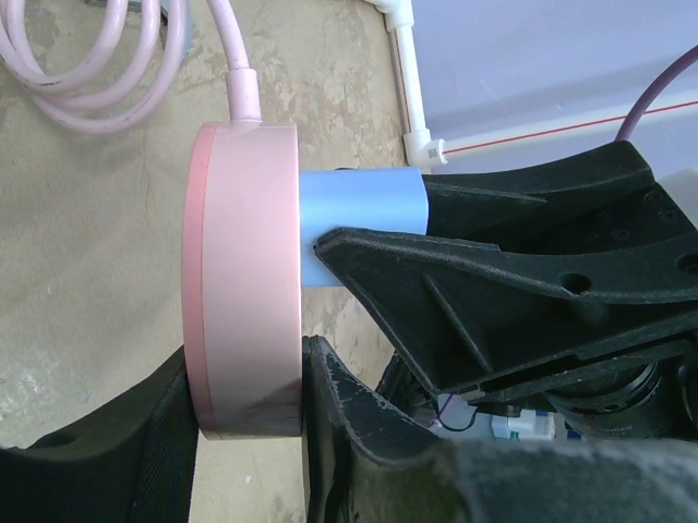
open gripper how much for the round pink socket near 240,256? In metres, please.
0.027 m
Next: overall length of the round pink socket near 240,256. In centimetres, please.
8.3 cm
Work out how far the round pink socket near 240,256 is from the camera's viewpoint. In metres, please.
0.107 m
